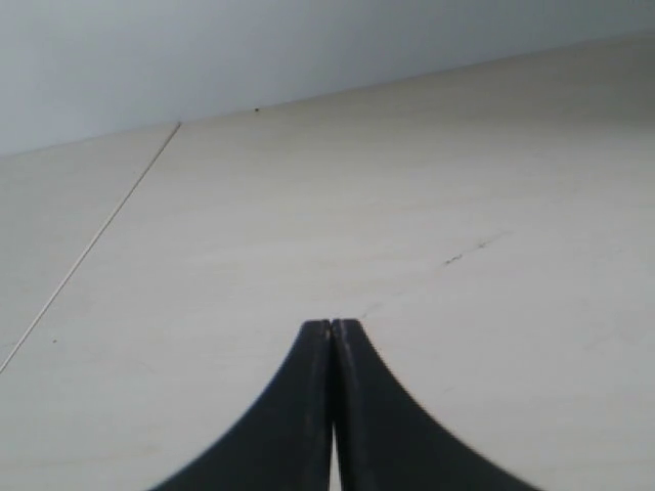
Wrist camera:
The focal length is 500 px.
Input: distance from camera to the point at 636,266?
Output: About 33.0 centimetres
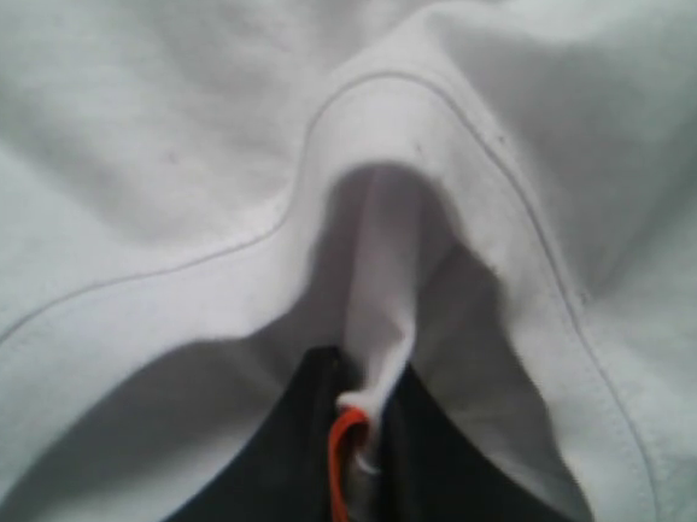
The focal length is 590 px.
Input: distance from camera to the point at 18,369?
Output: About 11.4 centimetres
